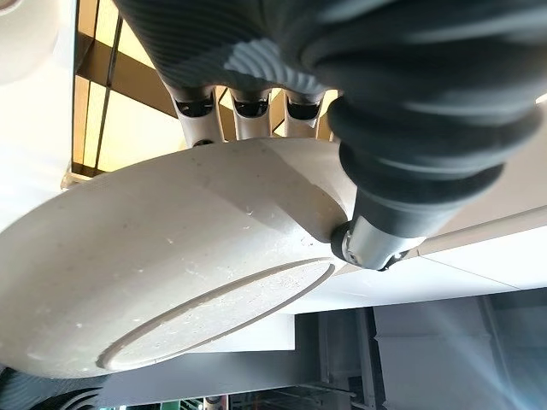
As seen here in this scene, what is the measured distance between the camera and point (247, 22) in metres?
0.066

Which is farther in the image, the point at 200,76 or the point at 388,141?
the point at 200,76

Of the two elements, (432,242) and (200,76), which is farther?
(432,242)

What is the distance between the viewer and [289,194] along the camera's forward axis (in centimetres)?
10.3

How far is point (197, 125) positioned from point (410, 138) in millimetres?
109

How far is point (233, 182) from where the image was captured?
0.096m

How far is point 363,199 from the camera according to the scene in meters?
0.083

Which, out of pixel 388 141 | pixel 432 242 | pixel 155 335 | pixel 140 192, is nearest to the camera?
pixel 388 141

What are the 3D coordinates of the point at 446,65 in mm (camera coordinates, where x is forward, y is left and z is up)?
(44, -28, 26)

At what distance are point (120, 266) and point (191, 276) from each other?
0.074 ft

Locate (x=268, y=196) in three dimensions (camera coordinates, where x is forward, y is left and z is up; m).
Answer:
(0.100, 0.004, 0.009)

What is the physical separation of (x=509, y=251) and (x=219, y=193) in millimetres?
697

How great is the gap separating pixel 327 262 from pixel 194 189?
0.277 feet

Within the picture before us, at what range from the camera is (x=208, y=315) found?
153 mm

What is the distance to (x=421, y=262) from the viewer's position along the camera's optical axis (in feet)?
2.075

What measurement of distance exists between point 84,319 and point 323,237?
3.70 inches

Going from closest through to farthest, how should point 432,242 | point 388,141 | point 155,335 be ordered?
point 388,141 → point 155,335 → point 432,242

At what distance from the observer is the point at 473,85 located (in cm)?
4.4

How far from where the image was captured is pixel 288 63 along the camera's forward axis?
67 millimetres

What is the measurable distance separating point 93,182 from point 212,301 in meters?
0.064

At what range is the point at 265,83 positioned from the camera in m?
0.092

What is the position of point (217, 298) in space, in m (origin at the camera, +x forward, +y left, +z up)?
(0.113, 0.026, -0.033)
